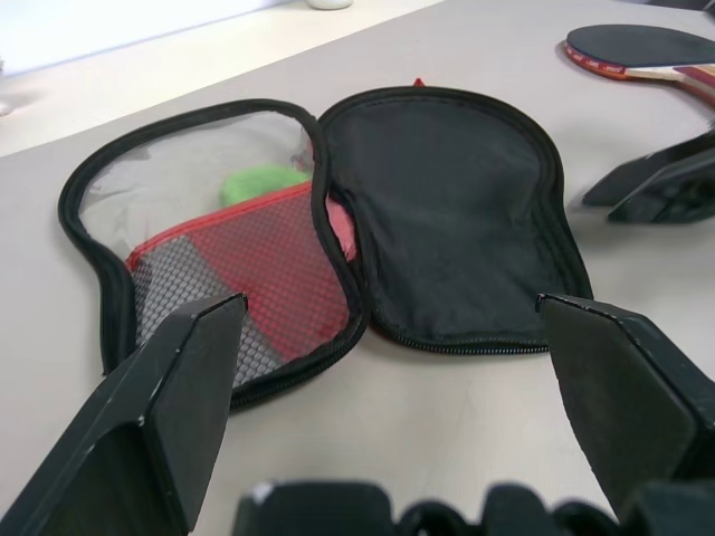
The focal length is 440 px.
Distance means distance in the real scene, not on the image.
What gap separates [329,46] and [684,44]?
36.9 cm

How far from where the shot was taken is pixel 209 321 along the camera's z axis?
0.266ft

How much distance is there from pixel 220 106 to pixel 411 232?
23.0 cm

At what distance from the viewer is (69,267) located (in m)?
0.246

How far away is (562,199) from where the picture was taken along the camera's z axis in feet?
0.899

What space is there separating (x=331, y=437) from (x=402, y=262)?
0.101 meters

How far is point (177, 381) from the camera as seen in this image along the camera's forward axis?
2.58 inches

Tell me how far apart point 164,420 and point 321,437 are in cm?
12.4

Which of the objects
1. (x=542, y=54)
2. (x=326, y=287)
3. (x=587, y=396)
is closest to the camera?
(x=587, y=396)

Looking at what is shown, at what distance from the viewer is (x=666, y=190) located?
22.3 cm

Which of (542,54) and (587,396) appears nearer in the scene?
(587,396)

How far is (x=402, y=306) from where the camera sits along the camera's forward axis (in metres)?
0.220

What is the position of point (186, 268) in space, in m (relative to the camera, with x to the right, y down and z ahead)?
(-0.092, -0.001, 0.237)

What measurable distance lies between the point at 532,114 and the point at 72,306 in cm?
35.8

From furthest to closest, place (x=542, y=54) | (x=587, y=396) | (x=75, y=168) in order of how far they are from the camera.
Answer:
(x=542, y=54), (x=75, y=168), (x=587, y=396)

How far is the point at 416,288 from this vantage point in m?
0.228

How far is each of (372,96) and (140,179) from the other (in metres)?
0.195

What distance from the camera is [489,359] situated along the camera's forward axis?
7.95 inches

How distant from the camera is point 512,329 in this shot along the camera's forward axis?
0.208m

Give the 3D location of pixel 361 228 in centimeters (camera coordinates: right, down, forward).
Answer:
(0.3, -2.4, 25.6)

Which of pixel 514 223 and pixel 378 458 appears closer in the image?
pixel 378 458

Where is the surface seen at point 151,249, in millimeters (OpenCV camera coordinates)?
(-116, -12, 249)
